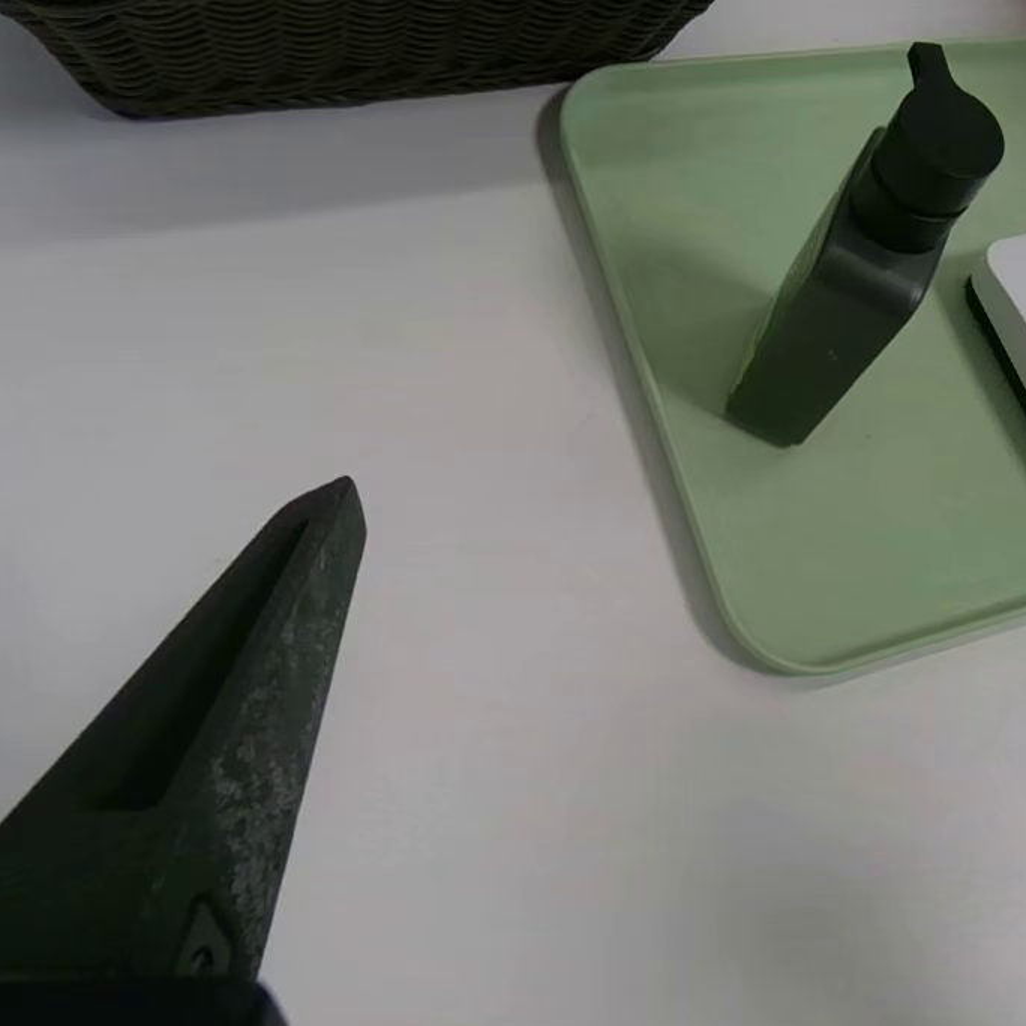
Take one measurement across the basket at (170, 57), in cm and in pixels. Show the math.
Real size ≈ 21.9 cm
Edge pixels: (57, 59), (642, 59)
Size in the image = 642 - 57 = 585 px
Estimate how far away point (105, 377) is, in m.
0.33
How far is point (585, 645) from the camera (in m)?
0.33
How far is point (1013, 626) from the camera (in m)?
0.37
